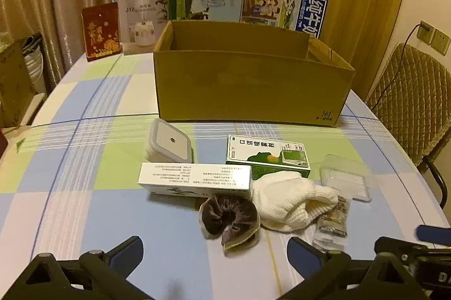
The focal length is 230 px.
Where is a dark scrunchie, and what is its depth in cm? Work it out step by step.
Location: (229, 222)
Edge pixels: (203, 233), (254, 206)
Apparent size = √((254 - 203)² + (233 - 206)²) = 58 px
True size ≈ 6.2 cm
Distance = focal length × true size / apparent size = 230 × 6.2 / 58 = 24.6 cm
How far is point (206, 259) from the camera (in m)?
0.240
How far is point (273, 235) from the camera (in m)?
0.264
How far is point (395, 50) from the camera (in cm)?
64.8
